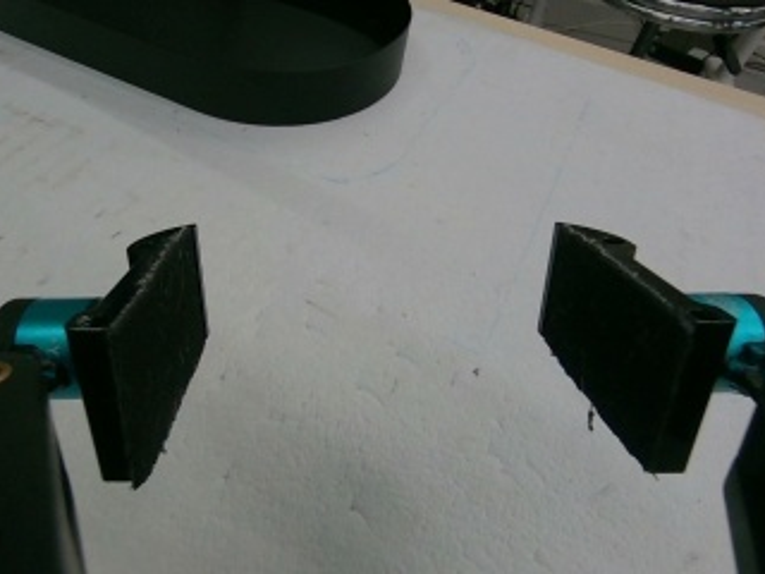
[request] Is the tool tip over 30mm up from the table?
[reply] yes
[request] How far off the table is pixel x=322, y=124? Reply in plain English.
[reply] Its height is 0mm.
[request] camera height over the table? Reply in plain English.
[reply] The camera is at 154mm.
